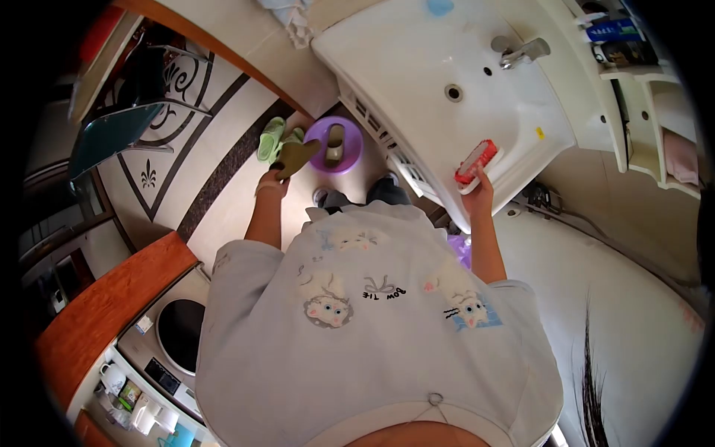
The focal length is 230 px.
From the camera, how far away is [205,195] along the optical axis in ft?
4.043

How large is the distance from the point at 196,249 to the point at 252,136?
0.949m

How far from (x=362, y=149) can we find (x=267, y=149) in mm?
546

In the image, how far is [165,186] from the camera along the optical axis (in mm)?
1138

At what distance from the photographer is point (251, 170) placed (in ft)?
3.911

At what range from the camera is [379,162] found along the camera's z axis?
122.1cm

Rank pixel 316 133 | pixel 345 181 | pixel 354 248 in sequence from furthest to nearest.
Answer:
1. pixel 345 181
2. pixel 316 133
3. pixel 354 248

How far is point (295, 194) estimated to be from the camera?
4.328 feet

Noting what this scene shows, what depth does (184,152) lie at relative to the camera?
1089mm

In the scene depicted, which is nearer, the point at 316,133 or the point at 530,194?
the point at 530,194

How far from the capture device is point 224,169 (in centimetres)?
118.6

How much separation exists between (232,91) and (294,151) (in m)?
1.082

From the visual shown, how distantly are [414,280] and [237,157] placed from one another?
1.364 metres

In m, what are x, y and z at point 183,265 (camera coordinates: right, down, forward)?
(-1.251, 0.179, 1.153)

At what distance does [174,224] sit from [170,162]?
463mm

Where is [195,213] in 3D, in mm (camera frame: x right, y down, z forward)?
(-1234, -175, 1270)

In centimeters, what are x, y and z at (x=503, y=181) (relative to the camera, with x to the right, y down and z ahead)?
(35.1, -14.8, 50.2)

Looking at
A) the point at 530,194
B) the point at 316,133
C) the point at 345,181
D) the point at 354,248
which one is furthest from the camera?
the point at 345,181

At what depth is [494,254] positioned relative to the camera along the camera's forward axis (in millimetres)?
406

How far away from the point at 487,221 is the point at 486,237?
36 millimetres

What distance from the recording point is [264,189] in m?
0.450
